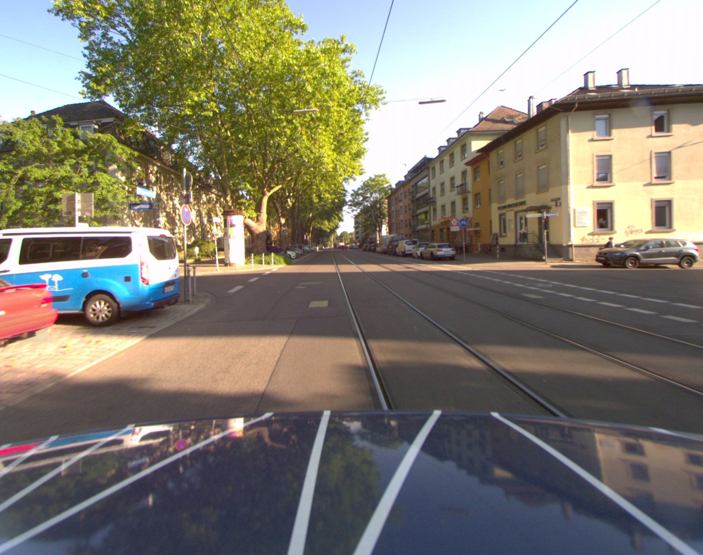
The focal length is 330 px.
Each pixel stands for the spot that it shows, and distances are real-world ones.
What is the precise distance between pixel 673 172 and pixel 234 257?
28893 millimetres

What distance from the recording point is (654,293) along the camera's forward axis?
35.8ft

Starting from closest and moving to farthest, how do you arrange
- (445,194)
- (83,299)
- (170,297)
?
(83,299) < (170,297) < (445,194)

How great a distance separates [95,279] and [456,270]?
1653cm

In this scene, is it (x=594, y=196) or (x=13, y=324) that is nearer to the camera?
(x=13, y=324)

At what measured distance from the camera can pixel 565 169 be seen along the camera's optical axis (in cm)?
2140

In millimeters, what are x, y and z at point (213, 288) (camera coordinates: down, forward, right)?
(412, 12799, -5603)

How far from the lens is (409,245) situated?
3788 cm

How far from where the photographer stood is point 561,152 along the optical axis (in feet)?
70.0

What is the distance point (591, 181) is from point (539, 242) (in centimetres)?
495

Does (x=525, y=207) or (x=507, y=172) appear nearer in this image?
(x=525, y=207)

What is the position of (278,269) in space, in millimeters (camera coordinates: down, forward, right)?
(-577, 21628, -4994)

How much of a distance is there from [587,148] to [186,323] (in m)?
25.0

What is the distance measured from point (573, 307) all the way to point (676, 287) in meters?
6.75

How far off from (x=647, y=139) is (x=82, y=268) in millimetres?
29302

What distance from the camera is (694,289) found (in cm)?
1158

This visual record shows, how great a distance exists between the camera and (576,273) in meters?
16.3

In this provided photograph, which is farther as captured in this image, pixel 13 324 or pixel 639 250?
pixel 639 250

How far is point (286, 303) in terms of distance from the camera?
9472 millimetres

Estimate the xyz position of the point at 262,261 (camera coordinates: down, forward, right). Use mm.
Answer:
(-1300, 25547, -7183)

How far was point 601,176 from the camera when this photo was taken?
853 inches

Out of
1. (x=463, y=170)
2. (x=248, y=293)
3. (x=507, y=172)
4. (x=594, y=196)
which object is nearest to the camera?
(x=248, y=293)

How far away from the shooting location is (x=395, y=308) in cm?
856
